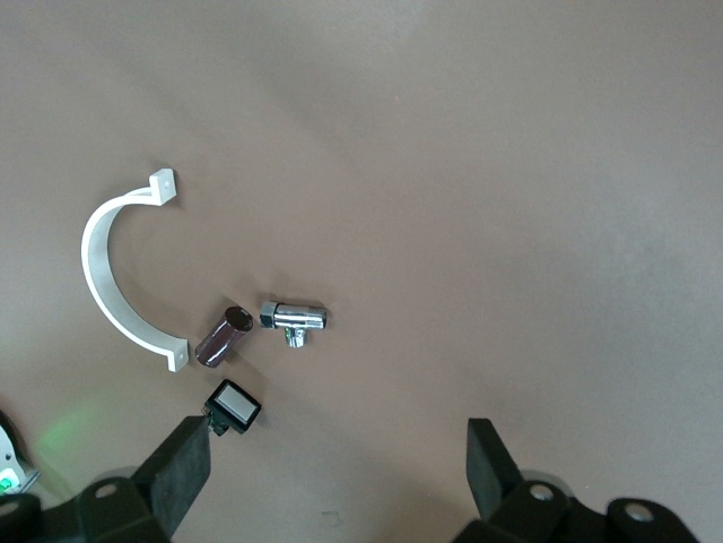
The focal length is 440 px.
the white curved clamp located at (99, 269) depth estimate:
42 centimeters.
camera-to-brown cylinder located at (223, 336) distance:
40 centimeters.
camera-to-chrome fitting located at (294, 318) distance:
39 centimeters.
which farther pixel (470, 36) or pixel (33, 516):
Pixel (470, 36).
camera-to-pixel (392, 413) distance:
43 centimeters.
pixel (437, 382) distance to camera:
41 centimeters.
depth order pixel (254, 34) vs pixel (578, 371) - farther:
Pixel (578, 371).
